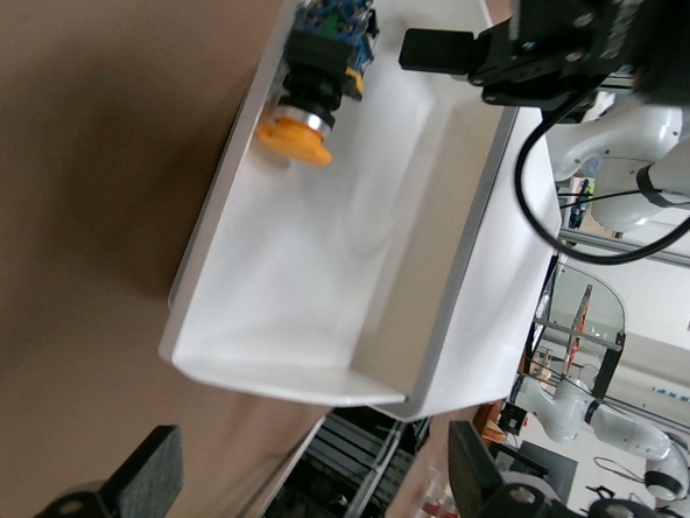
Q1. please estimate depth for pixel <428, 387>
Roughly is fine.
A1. 31 centimetres

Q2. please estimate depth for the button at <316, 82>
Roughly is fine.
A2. 20 centimetres

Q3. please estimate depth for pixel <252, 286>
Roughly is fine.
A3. 25 centimetres

